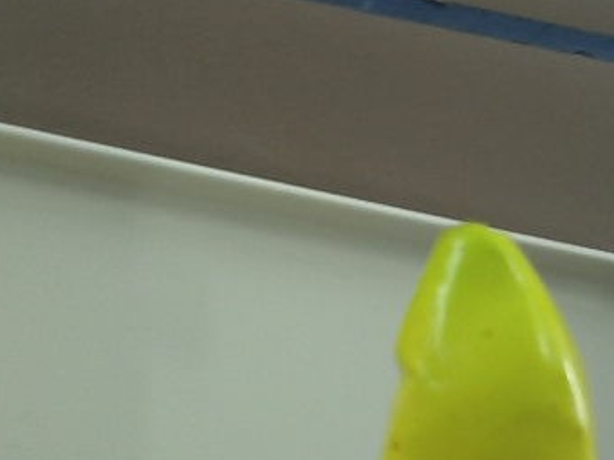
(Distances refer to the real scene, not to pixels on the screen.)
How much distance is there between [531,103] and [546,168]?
0.075 feet

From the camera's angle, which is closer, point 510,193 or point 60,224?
point 60,224

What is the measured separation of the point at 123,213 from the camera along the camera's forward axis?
0.251 meters

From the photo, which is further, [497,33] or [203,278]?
[497,33]

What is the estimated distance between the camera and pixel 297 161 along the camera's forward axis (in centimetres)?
26.2

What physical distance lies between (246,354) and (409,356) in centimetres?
9.8

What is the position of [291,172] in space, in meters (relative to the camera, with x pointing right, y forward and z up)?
(-0.005, 0.261, 0.018)

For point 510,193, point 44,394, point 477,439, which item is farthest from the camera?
point 510,193

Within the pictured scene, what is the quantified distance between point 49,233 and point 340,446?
0.337 feet

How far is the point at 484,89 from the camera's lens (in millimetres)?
274

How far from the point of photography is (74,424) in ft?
0.794

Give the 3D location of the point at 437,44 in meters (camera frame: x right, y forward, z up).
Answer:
(0.043, 0.274, 0.062)

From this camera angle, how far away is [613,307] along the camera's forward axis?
26.5 centimetres

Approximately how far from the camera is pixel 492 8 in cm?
27.8

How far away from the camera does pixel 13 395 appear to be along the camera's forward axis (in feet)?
0.791

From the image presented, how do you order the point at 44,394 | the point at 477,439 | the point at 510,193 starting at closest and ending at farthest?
the point at 477,439, the point at 44,394, the point at 510,193

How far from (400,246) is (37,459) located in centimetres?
11.6

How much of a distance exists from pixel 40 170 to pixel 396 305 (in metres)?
0.110

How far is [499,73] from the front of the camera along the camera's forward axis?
0.904 ft

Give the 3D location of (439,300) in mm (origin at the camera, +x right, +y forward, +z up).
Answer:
(26, 163, -14)

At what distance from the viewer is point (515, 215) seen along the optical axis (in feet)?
0.884

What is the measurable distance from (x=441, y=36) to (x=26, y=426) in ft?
0.558
